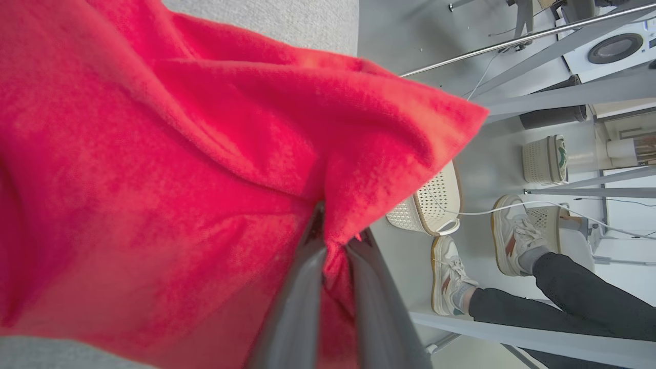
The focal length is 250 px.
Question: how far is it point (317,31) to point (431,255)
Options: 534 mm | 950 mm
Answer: 950 mm

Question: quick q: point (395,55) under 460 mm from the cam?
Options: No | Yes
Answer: No

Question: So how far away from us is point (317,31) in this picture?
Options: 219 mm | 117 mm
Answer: 219 mm

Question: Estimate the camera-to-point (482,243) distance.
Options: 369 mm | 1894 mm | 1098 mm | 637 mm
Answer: 1098 mm

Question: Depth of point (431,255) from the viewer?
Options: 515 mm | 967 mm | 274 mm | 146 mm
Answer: 967 mm

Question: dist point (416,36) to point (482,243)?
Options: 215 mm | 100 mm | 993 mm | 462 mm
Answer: 993 mm

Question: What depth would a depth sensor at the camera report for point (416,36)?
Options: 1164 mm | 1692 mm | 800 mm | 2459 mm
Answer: 1164 mm

